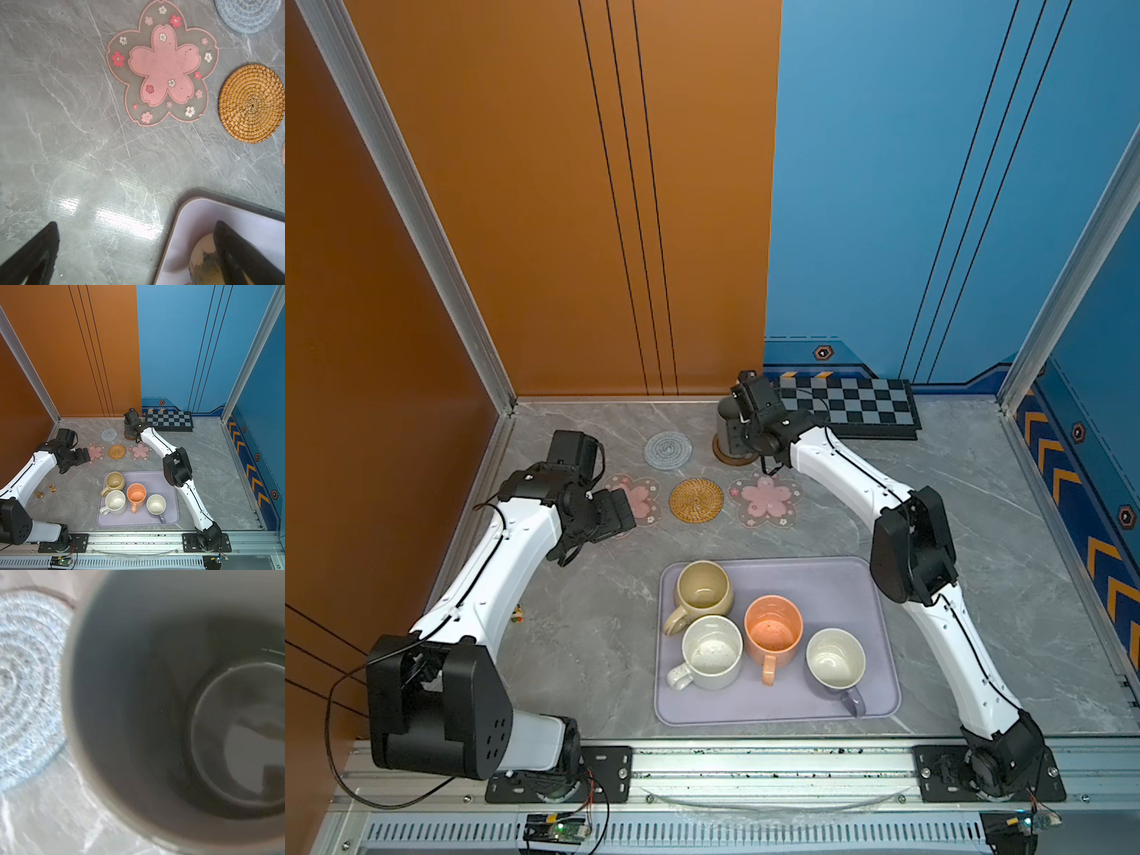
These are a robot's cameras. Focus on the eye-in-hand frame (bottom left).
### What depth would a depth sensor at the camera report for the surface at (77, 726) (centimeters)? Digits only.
9.4

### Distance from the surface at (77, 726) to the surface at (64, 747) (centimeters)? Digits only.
14.4

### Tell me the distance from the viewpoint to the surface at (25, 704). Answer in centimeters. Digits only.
24.0

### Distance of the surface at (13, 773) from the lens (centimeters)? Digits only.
23.4

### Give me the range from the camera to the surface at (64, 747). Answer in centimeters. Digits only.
23.5

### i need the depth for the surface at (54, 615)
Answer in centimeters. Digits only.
24.7

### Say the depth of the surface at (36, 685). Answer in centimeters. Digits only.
24.1

